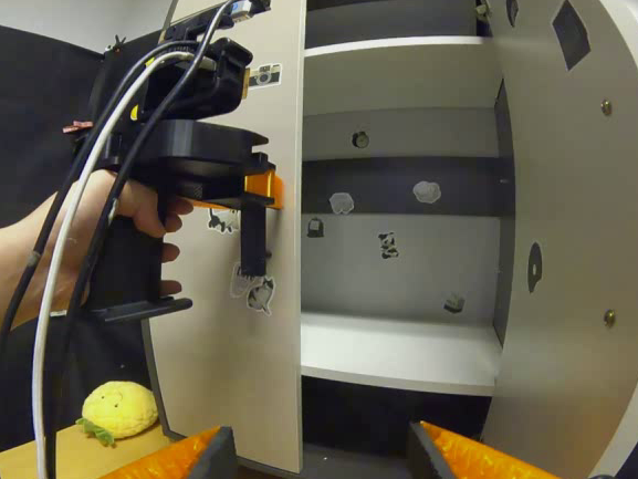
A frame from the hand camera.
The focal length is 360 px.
Camera-wise, the surface at 250,107 or the surface at 156,378, which is closer? Answer in a sentence.
Answer: The surface at 250,107 is nearer the lens.
what's the gap in depth from the surface at 290,443 to the surface at 399,435
Tell me briefly.
Answer: By about 0.097 m.
In this picture, how far from the camera is the surface at 427,80? Tell me briefly.
Answer: 0.470 m, roughly.
Depth estimate for the surface at 288,379, please. Answer in a sentence.
Answer: The surface at 288,379 sits about 0.378 m away.
Guess how far the surface at 589,436 is from the lens. Tell me briefly.
Answer: Roughly 0.093 m from the viewpoint.
Determine the distance from the surface at 589,436 to the surface at 156,378. Tell me briefly.
Answer: Close to 0.524 m.
dist the surface at 288,379 to the surface at 290,443? Tell me briefly.
Answer: Around 0.115 m.
Measure how far the surface at 427,80 and the surface at 399,435 are from each other. Answer in a sentence.
Answer: The distance is about 0.635 m.
